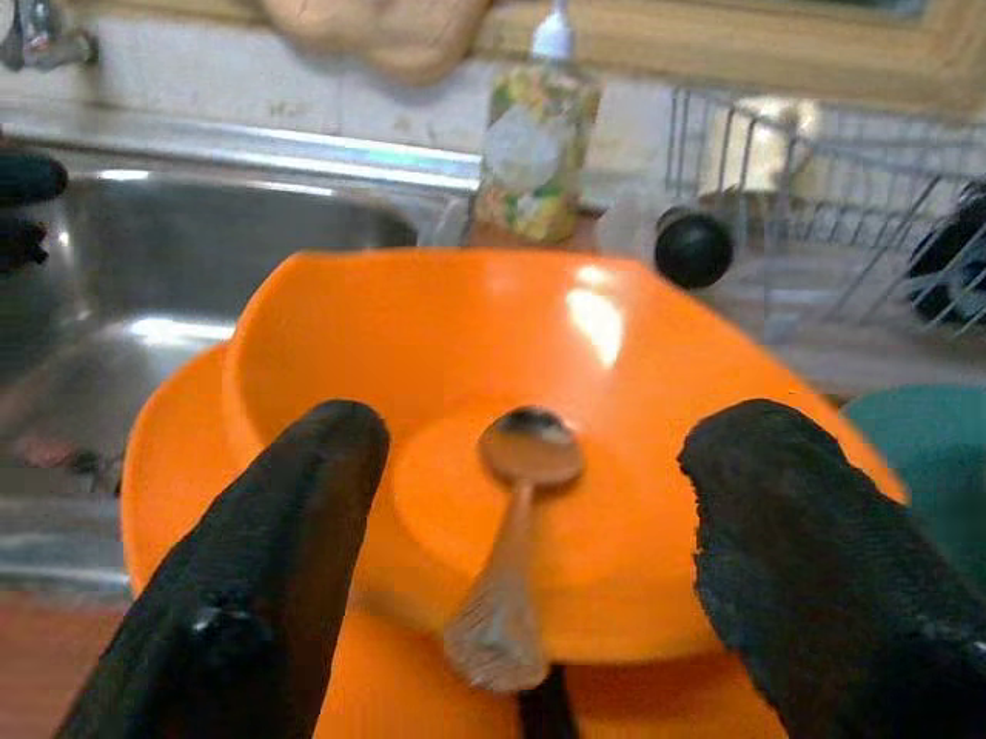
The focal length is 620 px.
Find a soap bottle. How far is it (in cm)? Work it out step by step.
Location: (546, 103)
Endpoints: (491, 109), (591, 128)
Span in pixels = sqrt((591 - 491)**2 + (128 - 109)**2) = 102 px
Actual span ~ 7.6 cm
Distance = focal length * actual span / span in pixels = 620 * 7.6 / 102 = 46.2 cm
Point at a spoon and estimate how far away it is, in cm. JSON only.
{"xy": [529, 447], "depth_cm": 24.0}
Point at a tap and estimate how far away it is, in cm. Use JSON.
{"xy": [36, 42], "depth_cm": 50.8}
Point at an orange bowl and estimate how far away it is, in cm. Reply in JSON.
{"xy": [453, 370], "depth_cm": 26.5}
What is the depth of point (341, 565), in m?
0.081
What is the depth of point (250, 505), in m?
0.069
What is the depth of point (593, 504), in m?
0.228
